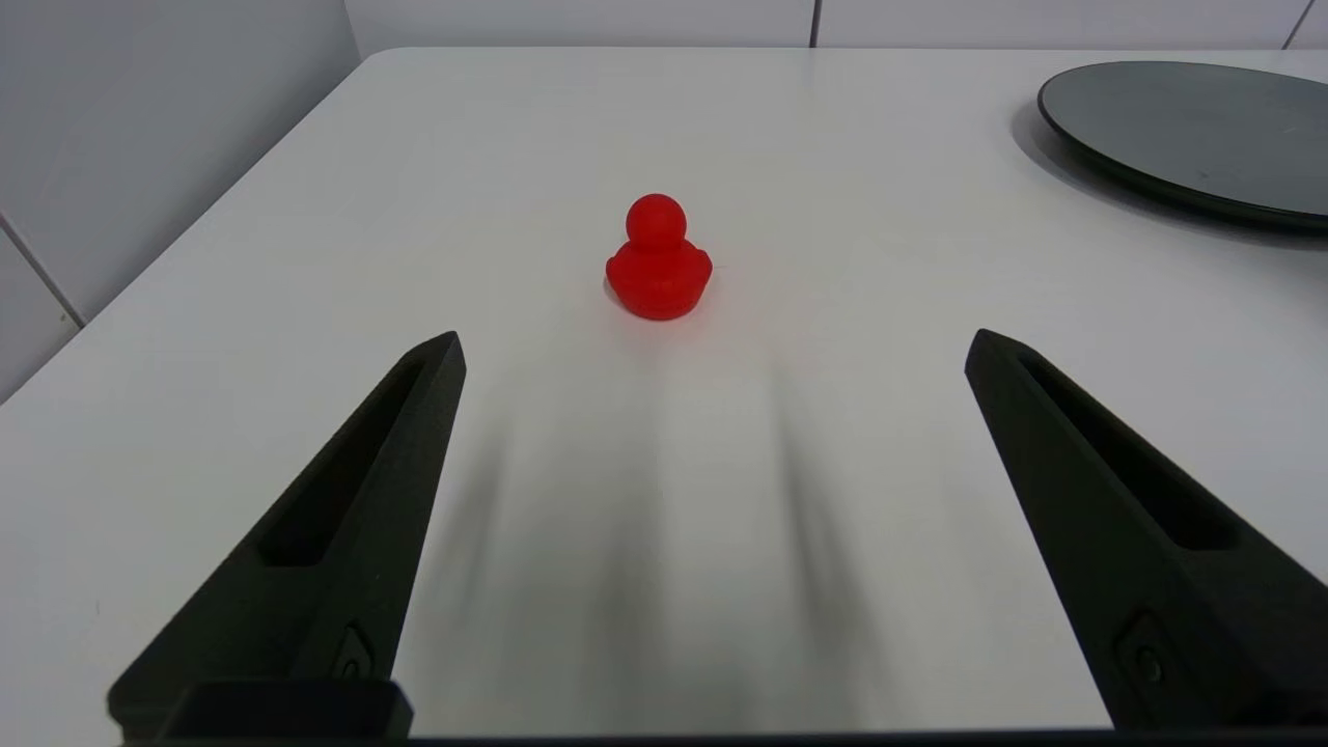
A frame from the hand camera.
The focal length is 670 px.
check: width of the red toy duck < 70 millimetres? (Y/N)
Y
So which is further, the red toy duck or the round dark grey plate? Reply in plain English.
Between the red toy duck and the round dark grey plate, the object deeper in the scene is the round dark grey plate.
